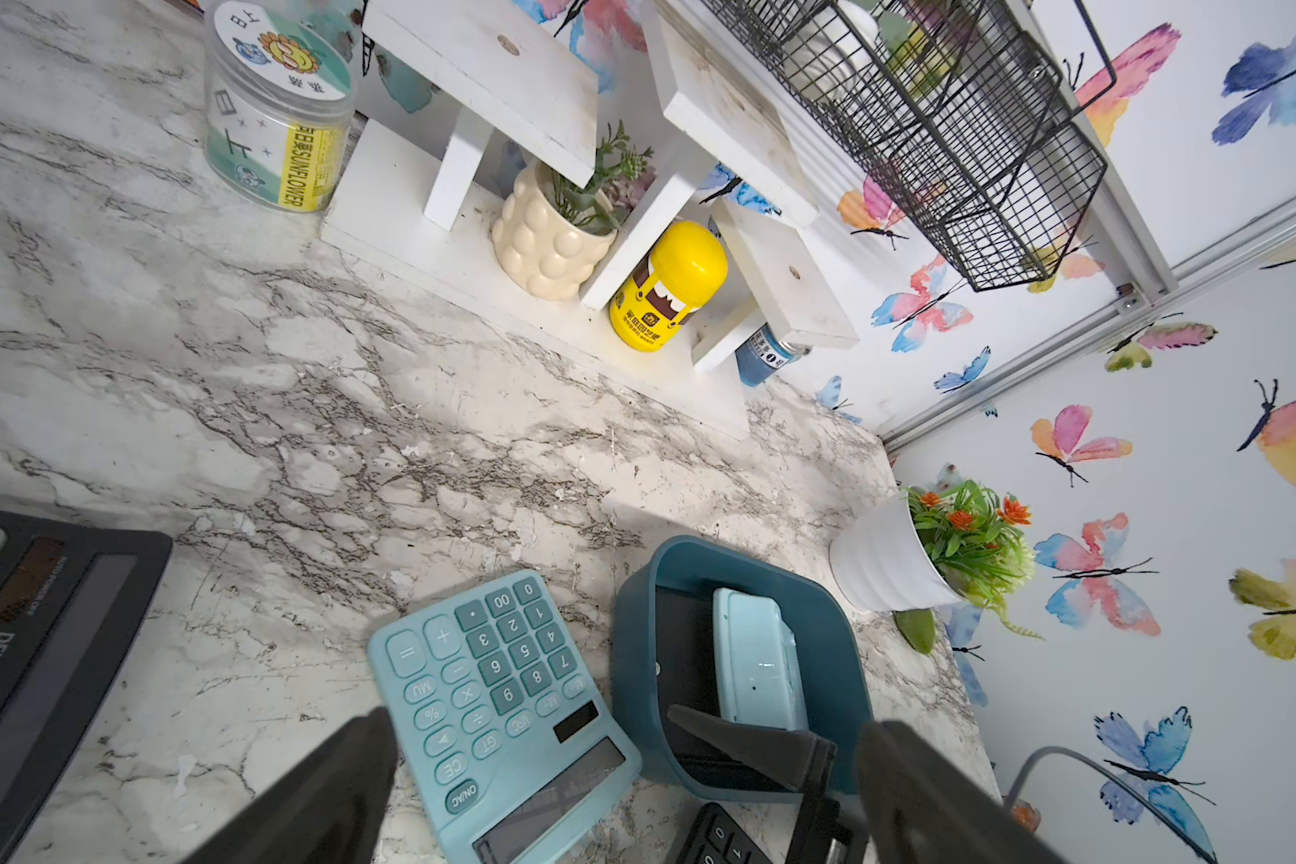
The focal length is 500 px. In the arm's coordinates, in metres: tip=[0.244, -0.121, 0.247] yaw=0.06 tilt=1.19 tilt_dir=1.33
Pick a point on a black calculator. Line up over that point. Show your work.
Black calculator: pixel (26, 596)
Spot straight below the gripper: (343, 807)
Error right in the picture ≈ -0.143 m
Error up in the picture ≈ 0.063 m
Picture right, in the arm's axes = (cos(yaw), sin(yaw)) = (cos(0.06), sin(0.06)) = (0.998, 0.060)
Picture up, in the arm's axes = (-sin(yaw), cos(yaw)) = (-0.060, 0.998)
Move = error right × picture right + error up × picture up = -0.143 × (0.998, 0.060) + 0.063 × (-0.060, 0.998) = (-0.146, 0.054) m
Target = tip + move = (0.244, -0.121) + (-0.146, 0.054) = (0.098, -0.067) m
Distance to move = √((-0.146)² + 0.054²) = 0.156 m
Lined up before moving (within 0.02 m)? 0.156 ≥ 0.02, so no
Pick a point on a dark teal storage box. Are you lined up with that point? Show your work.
Dark teal storage box: pixel (689, 565)
Spot straight below the gripper: (343, 807)
Error right in the picture ≈ 0.208 m
Error up in the picture ≈ 0.159 m
Picture right, in the arm's axes = (cos(yaw), sin(yaw)) = (cos(0.06), sin(0.06)) = (0.998, 0.060)
Picture up, in the arm's axes = (-sin(yaw), cos(yaw)) = (-0.060, 0.998)
Move = error right × picture right + error up × picture up = 0.208 × (0.998, 0.060) + 0.159 × (-0.060, 0.998) = (0.198, 0.171) m
Target = tip + move = (0.244, -0.121) + (0.198, 0.171) = (0.442, 0.050) m
Distance to move = √(0.198² + 0.171²) = 0.262 m
Lined up (within 0.02 m)? 0.262 ≥ 0.02, so no
